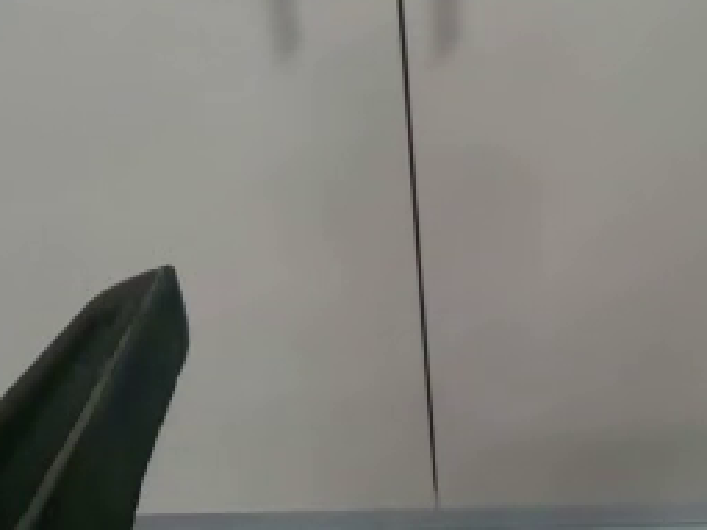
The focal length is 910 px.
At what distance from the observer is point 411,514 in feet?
2.693

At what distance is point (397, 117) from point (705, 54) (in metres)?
0.161

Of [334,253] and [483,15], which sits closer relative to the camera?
[483,15]

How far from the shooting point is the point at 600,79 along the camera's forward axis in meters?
0.465

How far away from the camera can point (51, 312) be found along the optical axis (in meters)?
0.605

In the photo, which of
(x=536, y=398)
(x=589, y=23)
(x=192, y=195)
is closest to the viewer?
(x=589, y=23)

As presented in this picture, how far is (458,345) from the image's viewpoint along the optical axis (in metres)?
0.602

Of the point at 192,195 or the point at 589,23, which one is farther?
the point at 192,195

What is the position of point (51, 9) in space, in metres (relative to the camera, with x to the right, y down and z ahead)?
(-0.143, -0.121, 0.464)

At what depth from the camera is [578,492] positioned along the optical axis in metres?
0.708

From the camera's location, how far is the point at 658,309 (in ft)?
1.869

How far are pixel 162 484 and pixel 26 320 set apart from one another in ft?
0.614

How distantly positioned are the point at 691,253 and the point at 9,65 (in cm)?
39.2

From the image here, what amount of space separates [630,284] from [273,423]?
277 mm

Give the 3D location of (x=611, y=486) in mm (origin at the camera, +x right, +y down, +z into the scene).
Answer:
(206, 177, 700)

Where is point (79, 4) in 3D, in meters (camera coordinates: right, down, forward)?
(-0.130, -0.124, 0.461)

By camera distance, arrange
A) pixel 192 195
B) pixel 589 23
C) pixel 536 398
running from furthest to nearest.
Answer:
pixel 536 398, pixel 192 195, pixel 589 23

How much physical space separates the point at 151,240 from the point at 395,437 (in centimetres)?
23.7

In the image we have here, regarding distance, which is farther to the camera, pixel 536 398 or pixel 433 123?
pixel 536 398

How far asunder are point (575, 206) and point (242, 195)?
0.191 m

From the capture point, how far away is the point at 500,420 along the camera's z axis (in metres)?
0.651

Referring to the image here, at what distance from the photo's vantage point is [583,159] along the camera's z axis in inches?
19.58

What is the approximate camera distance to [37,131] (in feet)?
1.678
